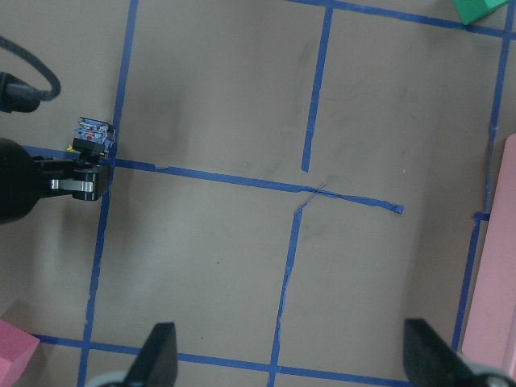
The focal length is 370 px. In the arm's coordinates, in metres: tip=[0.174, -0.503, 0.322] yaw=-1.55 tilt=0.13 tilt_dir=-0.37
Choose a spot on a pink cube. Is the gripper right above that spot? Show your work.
Pink cube: pixel (18, 346)
Going straight down, the gripper lands at: (259, 244)
Gap right in the image ≈ -0.291 m
Gap up in the image ≈ -0.112 m
Image right, in the arm's axes = (cos(yaw), sin(yaw)) = (cos(-1.55), sin(-1.55)) = (0.021, -1.000)
Image up, in the arm's axes = (-sin(yaw), cos(yaw)) = (1.000, 0.021)
Move = gap right · image right + gap up · image up = -0.291 · (0.021, -1.000) + (-0.112) · (1.000, 0.021) = (-0.118, 0.289) m
Goal = tip + move = (0.174, -0.503) + (-0.118, 0.289) = (0.056, -0.214) m
Length of the move = √((-0.118)² + 0.289²) = 0.312 m
Lined up (within 0.02 m)? 0.312 ≥ 0.02, so no
